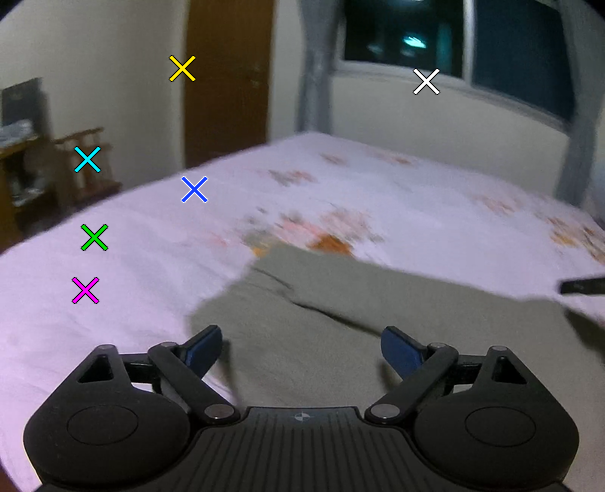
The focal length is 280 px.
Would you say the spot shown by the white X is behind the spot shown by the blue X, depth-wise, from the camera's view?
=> yep
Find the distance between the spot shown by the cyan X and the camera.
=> From the lens, the spot shown by the cyan X is about 1.32 m away.
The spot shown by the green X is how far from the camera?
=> Relative to the camera, the spot shown by the green X sits at a depth of 0.33 m.
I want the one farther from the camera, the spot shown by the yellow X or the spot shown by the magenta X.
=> Ranking the spot shown by the yellow X and the spot shown by the magenta X by depth, the farther comes out as the spot shown by the yellow X.
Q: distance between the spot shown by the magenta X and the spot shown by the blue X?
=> The Euclidean distance from the spot shown by the magenta X to the spot shown by the blue X measures 0.33 m.
